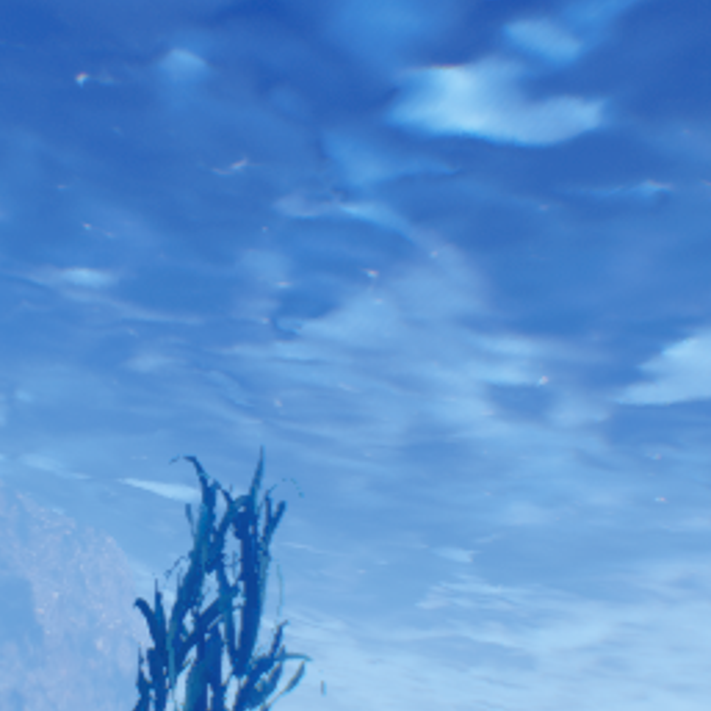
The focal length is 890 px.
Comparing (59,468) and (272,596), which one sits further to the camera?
(272,596)

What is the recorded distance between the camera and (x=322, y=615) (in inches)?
1095

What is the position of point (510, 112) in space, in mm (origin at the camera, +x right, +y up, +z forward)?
(1450, 2400, 10571)

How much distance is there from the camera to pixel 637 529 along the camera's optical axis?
19046 millimetres

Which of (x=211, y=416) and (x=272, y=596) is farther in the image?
(x=272, y=596)

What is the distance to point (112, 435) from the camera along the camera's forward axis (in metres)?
18.5

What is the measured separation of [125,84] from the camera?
416 inches

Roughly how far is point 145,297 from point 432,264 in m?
4.43

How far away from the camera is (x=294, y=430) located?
17209 mm

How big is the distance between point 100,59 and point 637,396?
9316 millimetres

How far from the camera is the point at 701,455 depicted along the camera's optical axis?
53.2 ft

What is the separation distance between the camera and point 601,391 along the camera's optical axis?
14918 millimetres

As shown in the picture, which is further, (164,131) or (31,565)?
(31,565)

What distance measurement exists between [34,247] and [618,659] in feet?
69.8

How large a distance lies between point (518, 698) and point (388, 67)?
28344 millimetres

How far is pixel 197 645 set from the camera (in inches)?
250

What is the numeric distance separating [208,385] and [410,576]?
32.3 feet

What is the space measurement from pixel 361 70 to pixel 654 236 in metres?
4.15

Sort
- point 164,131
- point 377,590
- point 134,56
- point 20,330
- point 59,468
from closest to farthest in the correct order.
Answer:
point 134,56, point 164,131, point 20,330, point 59,468, point 377,590

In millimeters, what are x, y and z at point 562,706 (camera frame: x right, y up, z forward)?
(7451, -13002, 33081)

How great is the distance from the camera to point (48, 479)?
21.2 m

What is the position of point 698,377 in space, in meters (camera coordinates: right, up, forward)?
(4.70, -0.51, 14.34)

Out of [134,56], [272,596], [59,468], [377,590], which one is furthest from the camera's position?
[272,596]
